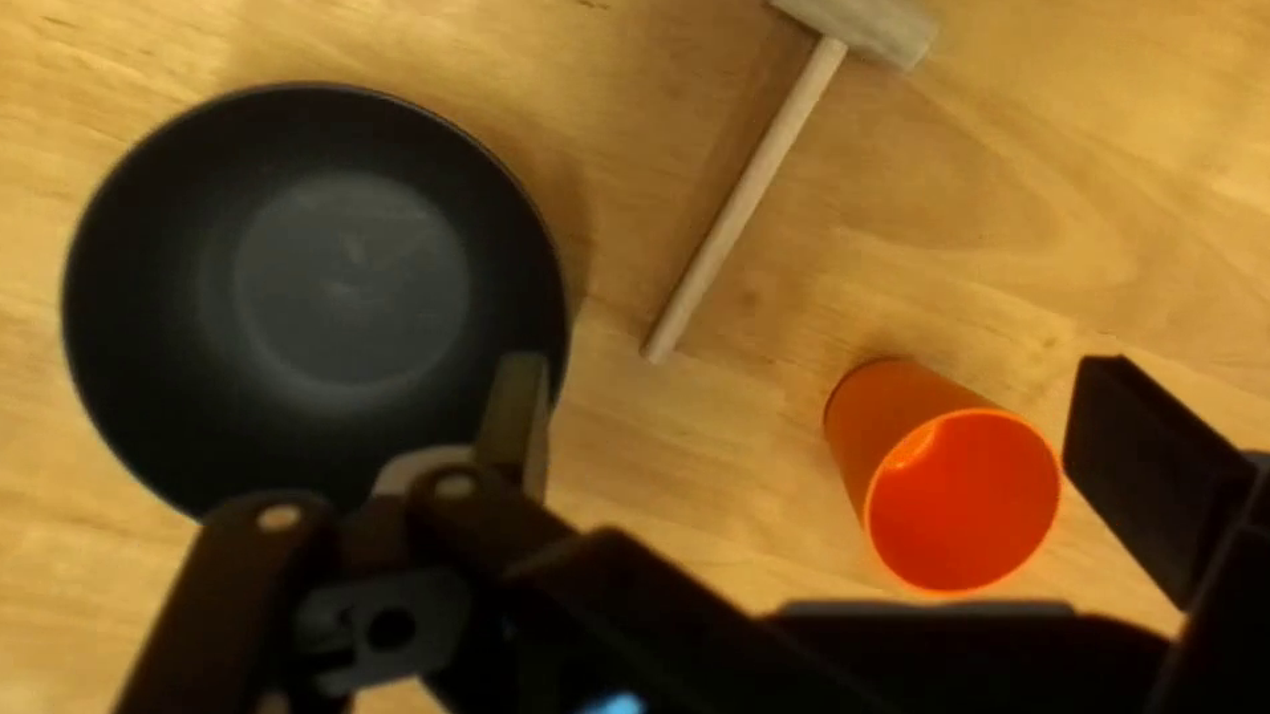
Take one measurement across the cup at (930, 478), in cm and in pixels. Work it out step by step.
Actual span ≈ 7.9 cm
Edges: (885, 565), (976, 394)
Apparent span = sqrt((976 - 885)^2 + (565 - 394)^2) = 194 px
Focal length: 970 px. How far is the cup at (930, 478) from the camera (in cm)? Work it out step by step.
Distance from the camera = focal length * actual span / apparent span = 970 * 7.9 / 194 = 39.5 cm
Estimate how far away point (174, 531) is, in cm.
42.5
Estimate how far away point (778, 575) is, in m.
0.46
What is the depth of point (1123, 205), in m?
0.43
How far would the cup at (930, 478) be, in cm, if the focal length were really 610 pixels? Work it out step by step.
Distance from the camera = focal length * actual span / apparent span = 610 * 7.9 / 194 = 24.8 cm
